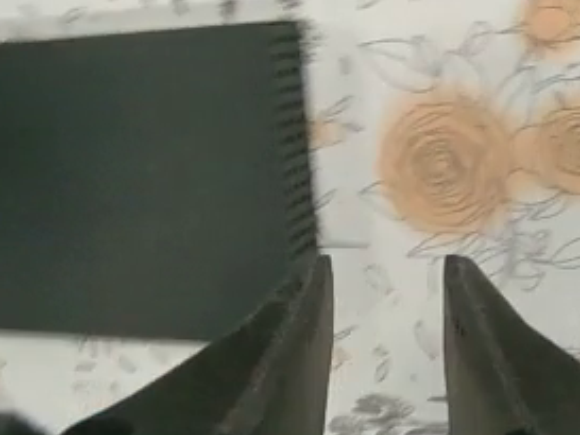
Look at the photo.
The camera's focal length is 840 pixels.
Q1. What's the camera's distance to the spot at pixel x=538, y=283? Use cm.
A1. around 24.8 centimeters

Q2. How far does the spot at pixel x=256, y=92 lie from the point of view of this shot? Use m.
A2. around 0.248 meters

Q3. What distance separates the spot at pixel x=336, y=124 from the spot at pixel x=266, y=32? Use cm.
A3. around 3.9 centimeters

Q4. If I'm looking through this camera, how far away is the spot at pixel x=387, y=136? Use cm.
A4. around 25.7 centimeters

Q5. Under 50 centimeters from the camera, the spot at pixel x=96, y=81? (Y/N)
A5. Y

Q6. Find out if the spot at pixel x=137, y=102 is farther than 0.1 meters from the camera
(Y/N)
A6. Y

